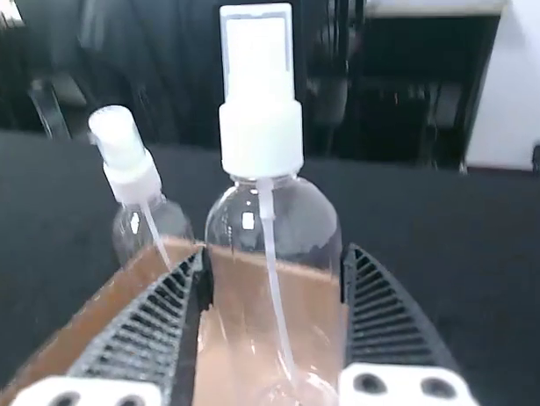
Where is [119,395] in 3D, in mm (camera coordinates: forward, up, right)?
(75, -36, -28)

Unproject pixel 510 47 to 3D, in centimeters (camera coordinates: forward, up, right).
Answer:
(146.5, 56.8, 88.1)

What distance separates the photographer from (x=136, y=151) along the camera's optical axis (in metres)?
0.18

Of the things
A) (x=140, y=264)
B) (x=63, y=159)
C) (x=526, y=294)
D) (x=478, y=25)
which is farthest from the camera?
(x=478, y=25)

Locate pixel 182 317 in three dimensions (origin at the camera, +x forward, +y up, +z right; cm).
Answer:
(10.1, -2.9, -2.2)

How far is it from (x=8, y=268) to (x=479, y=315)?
1.092ft

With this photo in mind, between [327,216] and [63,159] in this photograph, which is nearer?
[327,216]

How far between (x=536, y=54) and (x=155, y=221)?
1.65 metres

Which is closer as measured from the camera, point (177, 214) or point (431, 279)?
point (177, 214)

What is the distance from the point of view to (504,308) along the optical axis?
250 millimetres

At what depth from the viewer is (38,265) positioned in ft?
0.98

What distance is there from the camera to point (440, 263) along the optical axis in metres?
0.28

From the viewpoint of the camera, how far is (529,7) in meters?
1.38

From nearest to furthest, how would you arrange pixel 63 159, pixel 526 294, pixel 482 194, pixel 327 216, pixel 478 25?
1. pixel 327 216
2. pixel 526 294
3. pixel 482 194
4. pixel 63 159
5. pixel 478 25

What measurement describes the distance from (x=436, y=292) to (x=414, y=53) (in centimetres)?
140.0

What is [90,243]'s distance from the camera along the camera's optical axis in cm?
31.9

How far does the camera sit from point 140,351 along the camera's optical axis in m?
0.09

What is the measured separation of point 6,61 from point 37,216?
1.63 m

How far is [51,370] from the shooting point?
196 millimetres

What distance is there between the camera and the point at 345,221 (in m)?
0.32

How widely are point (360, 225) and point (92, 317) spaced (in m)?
0.20
